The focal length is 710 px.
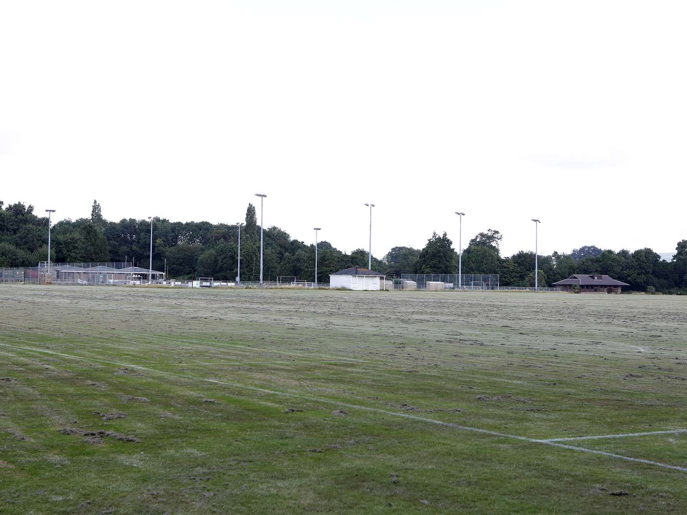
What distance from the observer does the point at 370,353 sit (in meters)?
18.0

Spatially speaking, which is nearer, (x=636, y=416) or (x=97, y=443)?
(x=97, y=443)

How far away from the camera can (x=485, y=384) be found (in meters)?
13.0

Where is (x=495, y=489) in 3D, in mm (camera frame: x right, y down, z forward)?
(1410, 2153, 6624)

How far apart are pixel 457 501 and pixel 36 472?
402 cm

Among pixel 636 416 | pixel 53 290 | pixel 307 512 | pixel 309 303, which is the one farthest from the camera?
pixel 53 290

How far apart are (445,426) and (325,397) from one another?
2.54 metres

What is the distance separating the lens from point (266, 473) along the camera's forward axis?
7041 mm

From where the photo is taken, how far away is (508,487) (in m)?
6.72

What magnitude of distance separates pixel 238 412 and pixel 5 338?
40.6ft

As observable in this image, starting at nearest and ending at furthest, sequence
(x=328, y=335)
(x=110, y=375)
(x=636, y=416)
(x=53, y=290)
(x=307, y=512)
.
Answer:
(x=307, y=512) → (x=636, y=416) → (x=110, y=375) → (x=328, y=335) → (x=53, y=290)

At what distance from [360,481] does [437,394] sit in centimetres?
518

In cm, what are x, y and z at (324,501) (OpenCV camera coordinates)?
(-17, 214, 623)

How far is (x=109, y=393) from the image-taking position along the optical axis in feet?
36.8

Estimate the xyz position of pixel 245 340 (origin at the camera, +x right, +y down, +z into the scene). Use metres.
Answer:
(-2.88, 2.45, 20.92)

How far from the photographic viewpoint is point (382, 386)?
41.5 ft

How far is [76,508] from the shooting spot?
19.4 ft

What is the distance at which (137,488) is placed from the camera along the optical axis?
21.2ft

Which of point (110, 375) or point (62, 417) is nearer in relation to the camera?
point (62, 417)

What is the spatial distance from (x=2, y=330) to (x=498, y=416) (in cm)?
1769

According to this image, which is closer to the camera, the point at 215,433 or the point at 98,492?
the point at 98,492

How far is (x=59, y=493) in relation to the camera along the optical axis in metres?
6.25

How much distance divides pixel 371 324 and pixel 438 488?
22.9m
